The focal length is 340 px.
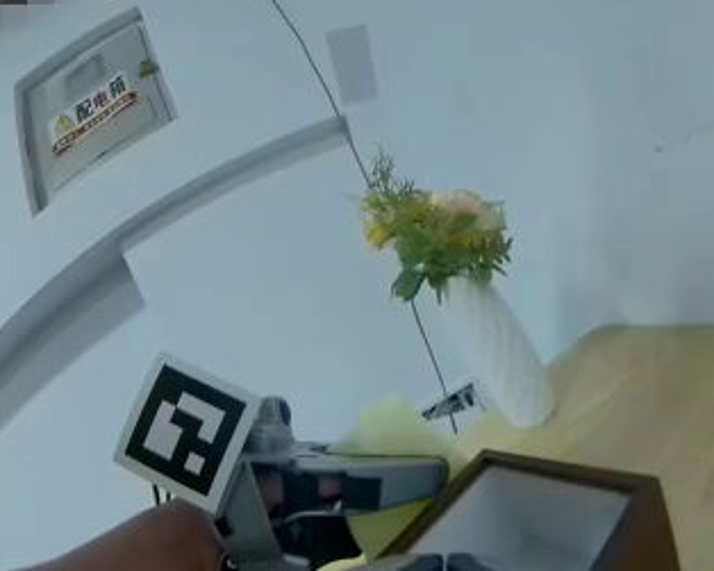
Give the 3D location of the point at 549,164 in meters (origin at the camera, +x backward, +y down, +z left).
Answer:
(-0.492, -0.204, -0.285)

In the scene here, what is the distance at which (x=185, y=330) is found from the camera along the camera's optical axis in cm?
85.7

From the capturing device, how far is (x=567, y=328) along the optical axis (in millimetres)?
585

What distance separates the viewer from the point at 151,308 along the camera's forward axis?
2.814 ft

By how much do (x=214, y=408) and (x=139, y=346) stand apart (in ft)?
3.04

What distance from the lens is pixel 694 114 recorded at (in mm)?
251

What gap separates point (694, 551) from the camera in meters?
0.10

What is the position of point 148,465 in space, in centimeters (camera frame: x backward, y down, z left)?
(-15.0, 8.1, 10.8)

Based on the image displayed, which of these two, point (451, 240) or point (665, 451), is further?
point (451, 240)

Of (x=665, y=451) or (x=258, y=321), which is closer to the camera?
(x=665, y=451)

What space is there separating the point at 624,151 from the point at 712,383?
302mm

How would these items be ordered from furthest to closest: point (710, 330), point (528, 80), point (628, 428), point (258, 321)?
point (258, 321) → point (528, 80) → point (710, 330) → point (628, 428)

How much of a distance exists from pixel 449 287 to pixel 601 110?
31.0 centimetres

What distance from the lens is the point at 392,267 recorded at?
93.6cm

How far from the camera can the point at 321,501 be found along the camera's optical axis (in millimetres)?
170

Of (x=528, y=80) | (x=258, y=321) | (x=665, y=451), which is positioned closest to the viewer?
(x=665, y=451)

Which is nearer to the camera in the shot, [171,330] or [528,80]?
[528,80]

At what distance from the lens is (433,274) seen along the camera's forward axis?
14.32 inches

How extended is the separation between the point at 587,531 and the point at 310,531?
6.73 inches

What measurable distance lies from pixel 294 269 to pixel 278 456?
2.479ft

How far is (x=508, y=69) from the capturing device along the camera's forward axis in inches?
19.37

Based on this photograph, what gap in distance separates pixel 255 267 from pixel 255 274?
1.7 cm

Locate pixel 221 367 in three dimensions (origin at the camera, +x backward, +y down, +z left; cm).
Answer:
(-85.1, 19.0, 34.4)
